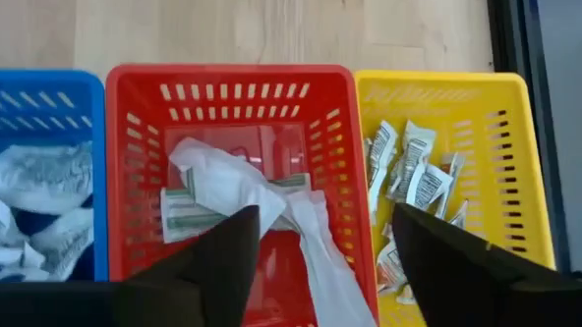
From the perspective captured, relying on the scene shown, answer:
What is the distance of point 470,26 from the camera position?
25.2 centimetres

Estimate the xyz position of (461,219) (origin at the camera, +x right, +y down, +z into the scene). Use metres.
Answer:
(0.116, 0.038, 0.214)

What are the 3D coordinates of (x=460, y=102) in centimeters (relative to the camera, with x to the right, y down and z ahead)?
(10.9, -3.9, 20.2)

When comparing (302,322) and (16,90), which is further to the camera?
(302,322)

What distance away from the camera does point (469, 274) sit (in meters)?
0.066

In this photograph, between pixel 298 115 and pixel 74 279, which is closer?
pixel 74 279

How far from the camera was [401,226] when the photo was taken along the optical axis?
0.319 feet

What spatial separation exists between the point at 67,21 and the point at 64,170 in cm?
9.0

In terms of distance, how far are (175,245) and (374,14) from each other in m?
0.209

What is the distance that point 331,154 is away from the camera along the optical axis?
175mm

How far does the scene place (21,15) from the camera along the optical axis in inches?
7.12

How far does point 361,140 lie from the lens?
155 millimetres

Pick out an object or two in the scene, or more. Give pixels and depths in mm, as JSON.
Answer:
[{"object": "red bin", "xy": [136, 131], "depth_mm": 153}, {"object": "pale green wrapper", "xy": [188, 220], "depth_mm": 180}, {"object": "crumpled white packet", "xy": [236, 183], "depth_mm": 176}, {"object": "yellow bin", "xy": [529, 160], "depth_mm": 181}]

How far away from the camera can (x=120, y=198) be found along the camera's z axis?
0.132m

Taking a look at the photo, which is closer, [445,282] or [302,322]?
[445,282]

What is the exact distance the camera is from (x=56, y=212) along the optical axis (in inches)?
6.42

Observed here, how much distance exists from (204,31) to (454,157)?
18.7 cm

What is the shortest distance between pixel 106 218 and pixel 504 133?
0.221m
